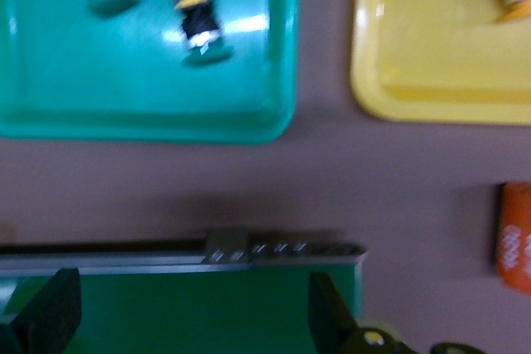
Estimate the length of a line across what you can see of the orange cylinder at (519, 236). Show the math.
Actual size ≈ 8.6 cm
Edges: (519, 182), (519, 291)
Size in the image = 291 − 182 = 109 px
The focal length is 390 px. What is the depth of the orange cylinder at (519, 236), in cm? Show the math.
Distance from the camera = focal length × actual size ÷ size in the image = 390 × 8.6 ÷ 109 = 30.8 cm
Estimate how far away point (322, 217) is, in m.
0.336
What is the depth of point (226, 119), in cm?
31.7
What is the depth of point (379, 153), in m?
0.325
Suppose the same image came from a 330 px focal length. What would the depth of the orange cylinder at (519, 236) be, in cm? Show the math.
Distance from the camera = focal length × actual size ÷ size in the image = 330 × 8.6 ÷ 109 = 26.0 cm
